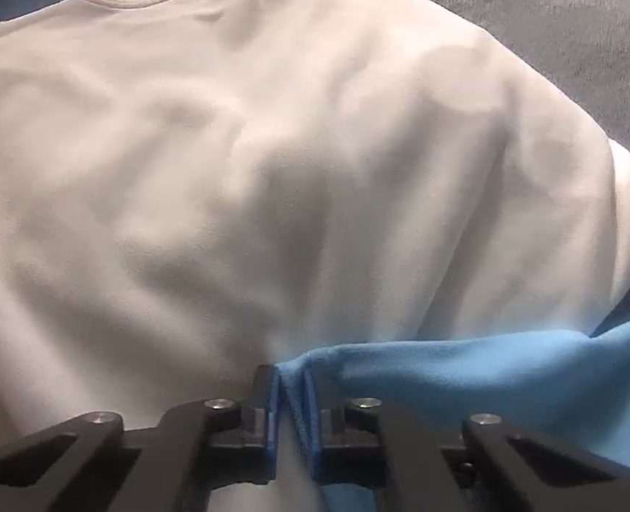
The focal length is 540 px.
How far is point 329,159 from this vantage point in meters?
0.17

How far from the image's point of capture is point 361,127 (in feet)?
0.58

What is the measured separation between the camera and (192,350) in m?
0.15

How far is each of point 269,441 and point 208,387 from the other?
0.229 feet

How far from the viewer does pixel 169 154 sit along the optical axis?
17.6cm

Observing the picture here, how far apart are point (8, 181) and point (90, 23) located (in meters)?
0.11

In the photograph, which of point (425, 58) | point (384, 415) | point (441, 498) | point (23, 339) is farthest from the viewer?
point (425, 58)

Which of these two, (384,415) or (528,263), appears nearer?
(384,415)

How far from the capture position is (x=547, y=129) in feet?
0.58

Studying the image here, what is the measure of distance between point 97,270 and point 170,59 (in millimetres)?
100

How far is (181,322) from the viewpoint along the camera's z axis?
0.511 feet

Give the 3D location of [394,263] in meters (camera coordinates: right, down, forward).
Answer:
(0.024, 0.002, 0.165)

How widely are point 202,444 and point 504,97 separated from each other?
15.7cm

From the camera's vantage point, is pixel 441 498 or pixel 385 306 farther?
pixel 385 306

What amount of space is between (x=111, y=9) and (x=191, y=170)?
0.432ft

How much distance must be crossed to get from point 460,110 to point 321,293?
7.9 centimetres

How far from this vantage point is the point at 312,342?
0.16 m

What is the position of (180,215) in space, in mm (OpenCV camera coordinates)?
(-42, -13, 165)

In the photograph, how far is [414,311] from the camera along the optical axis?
0.532 ft

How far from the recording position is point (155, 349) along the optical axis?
154 millimetres

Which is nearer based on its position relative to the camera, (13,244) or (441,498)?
(441,498)

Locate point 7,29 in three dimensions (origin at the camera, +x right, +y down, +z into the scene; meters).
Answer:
(-0.142, -0.106, 0.209)

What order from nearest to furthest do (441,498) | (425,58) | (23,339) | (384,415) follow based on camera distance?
(441,498), (384,415), (23,339), (425,58)
